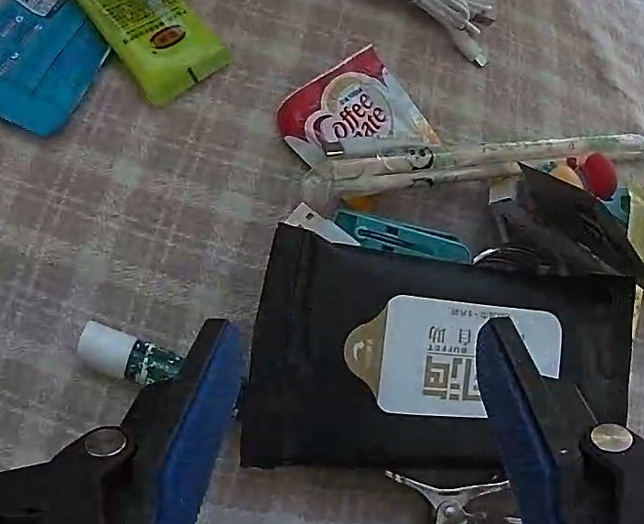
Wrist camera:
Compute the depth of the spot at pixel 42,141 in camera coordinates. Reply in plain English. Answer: 20.3 cm.
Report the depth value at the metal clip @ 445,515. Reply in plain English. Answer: Looks like 18.6 cm.
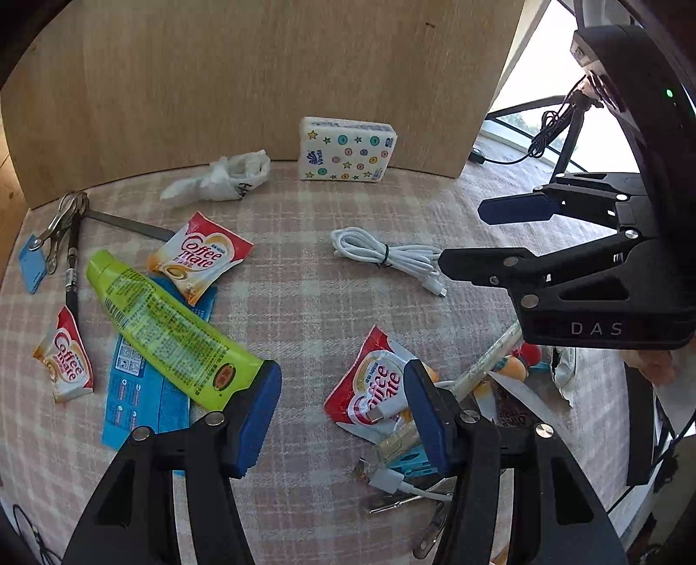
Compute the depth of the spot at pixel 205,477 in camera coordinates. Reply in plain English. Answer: 4.9 cm.
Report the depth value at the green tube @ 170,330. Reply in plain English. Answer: Looks like 13.2 cm.
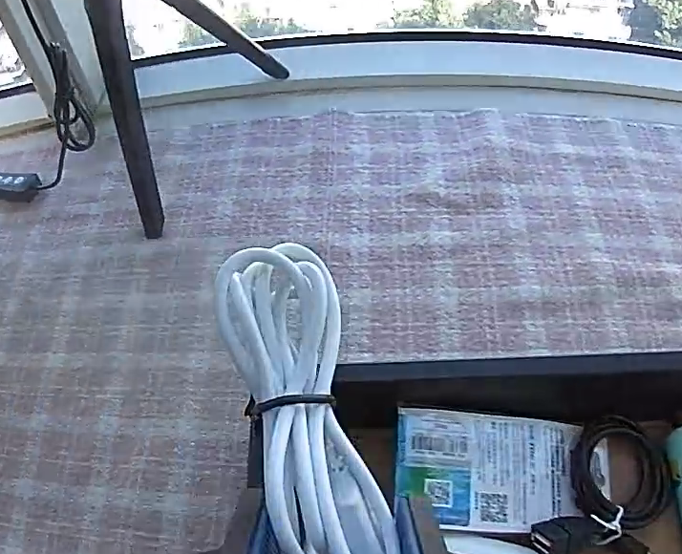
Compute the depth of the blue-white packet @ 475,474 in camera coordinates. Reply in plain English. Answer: 23.8 cm.
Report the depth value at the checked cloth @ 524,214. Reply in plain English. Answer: Looks like 35.0 cm.
